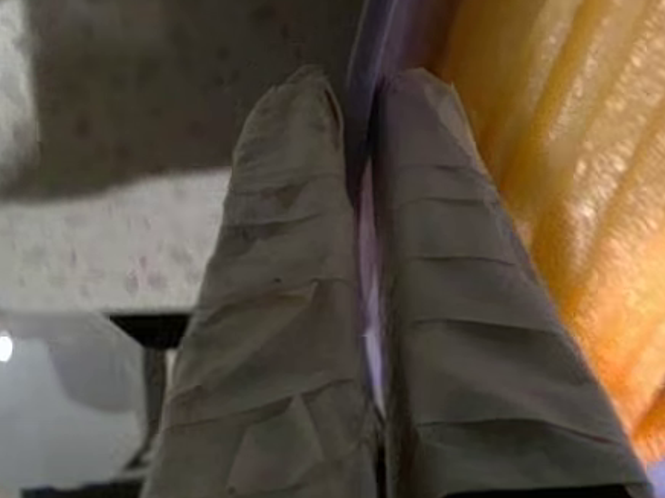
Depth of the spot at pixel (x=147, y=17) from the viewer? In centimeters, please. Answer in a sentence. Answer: Seen from the camera, the spot at pixel (x=147, y=17) lies at a depth of 13 cm.
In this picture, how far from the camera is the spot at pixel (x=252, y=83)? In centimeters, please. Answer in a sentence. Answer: Along the camera's viewing axis, the spot at pixel (x=252, y=83) is 14 cm out.
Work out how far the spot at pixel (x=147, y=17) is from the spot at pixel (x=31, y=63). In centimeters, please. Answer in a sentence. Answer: The spot at pixel (x=147, y=17) and the spot at pixel (x=31, y=63) are 2 cm apart.
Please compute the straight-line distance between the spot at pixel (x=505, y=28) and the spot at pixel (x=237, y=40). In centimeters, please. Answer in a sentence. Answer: The estimated distance from the spot at pixel (x=237, y=40) to the spot at pixel (x=505, y=28) is 4 cm.
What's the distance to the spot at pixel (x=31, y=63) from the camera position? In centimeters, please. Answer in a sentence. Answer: The distance between the camera and the spot at pixel (x=31, y=63) comes out to 14 cm.
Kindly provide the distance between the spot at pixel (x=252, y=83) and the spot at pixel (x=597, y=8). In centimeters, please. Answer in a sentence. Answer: The segment joining the spot at pixel (x=252, y=83) and the spot at pixel (x=597, y=8) has a length of 5 cm.
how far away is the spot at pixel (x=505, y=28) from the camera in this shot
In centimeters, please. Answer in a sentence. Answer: The estimated depth of the spot at pixel (x=505, y=28) from the camera is 14 cm.
